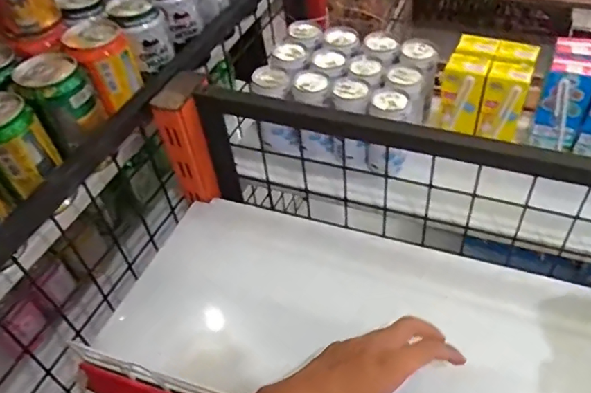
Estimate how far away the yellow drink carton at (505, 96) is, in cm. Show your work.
Edges: (512, 62), (496, 140)
Physical span ≈ 9.9 cm
Apparent span = √((512 − 496)² + (140 − 62)²) = 80 px
Focal length ≈ 510 px
Depth = focal length × physical span ÷ apparent span = 510 × 9.9 ÷ 80 = 63.1 cm
